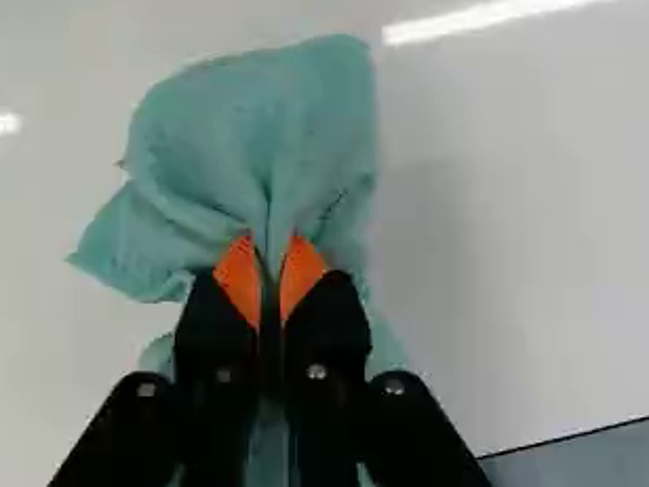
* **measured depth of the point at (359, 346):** 5.2 inches
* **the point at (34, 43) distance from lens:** 13.7 inches
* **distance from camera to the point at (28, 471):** 12.9 inches
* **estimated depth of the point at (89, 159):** 13.6 inches
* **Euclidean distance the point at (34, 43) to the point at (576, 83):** 15.9 inches
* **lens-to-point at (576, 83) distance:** 14.4 inches
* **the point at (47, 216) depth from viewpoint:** 13.4 inches
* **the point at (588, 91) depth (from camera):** 14.4 inches
